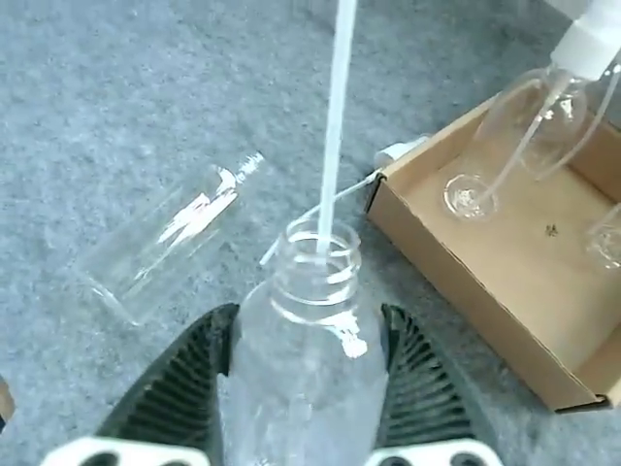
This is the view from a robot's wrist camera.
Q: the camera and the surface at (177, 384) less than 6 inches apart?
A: Yes.
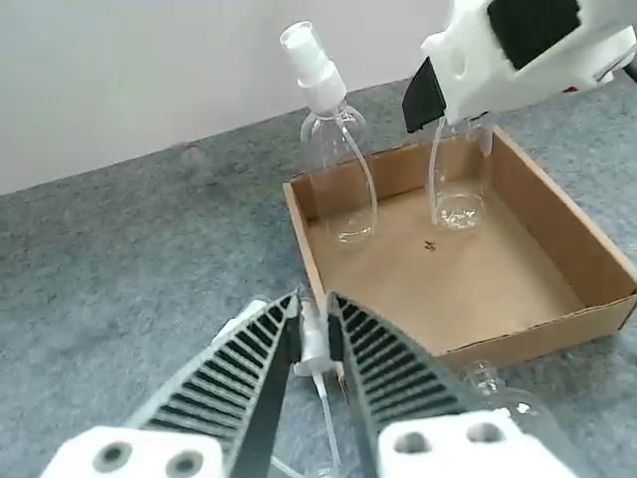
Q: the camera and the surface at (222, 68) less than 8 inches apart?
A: No.
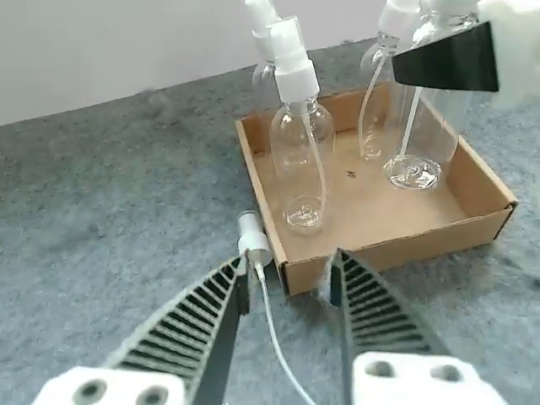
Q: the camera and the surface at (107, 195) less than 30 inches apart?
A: Yes.
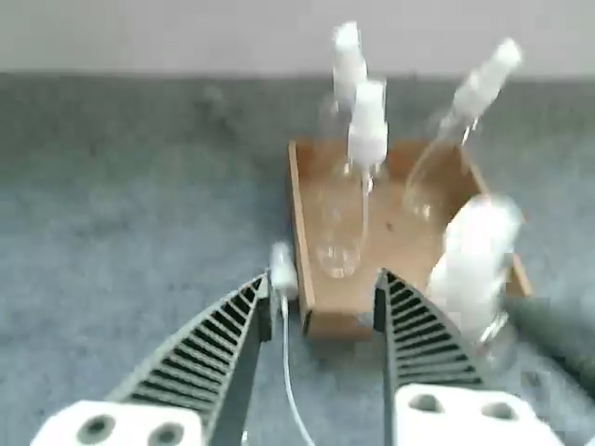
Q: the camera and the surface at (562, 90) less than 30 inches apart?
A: Yes.
